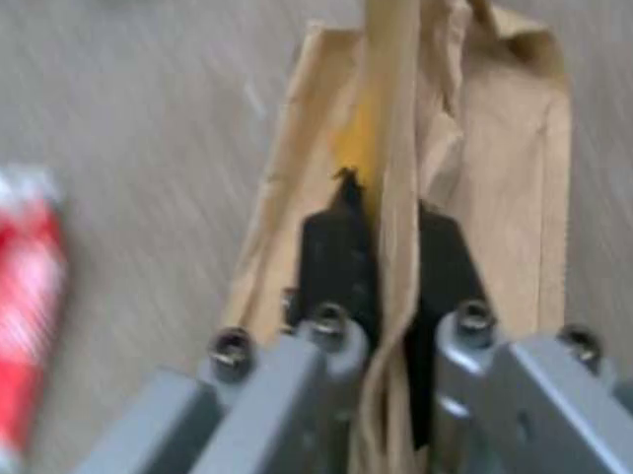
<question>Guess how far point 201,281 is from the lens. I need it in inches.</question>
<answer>9.1</answer>
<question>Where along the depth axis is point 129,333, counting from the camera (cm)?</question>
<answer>22.7</answer>
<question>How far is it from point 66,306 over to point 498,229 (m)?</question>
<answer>0.202</answer>
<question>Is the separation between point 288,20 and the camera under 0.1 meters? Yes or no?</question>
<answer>no</answer>
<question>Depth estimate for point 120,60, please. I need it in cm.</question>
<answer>31.6</answer>
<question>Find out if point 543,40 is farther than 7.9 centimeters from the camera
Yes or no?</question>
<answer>yes</answer>
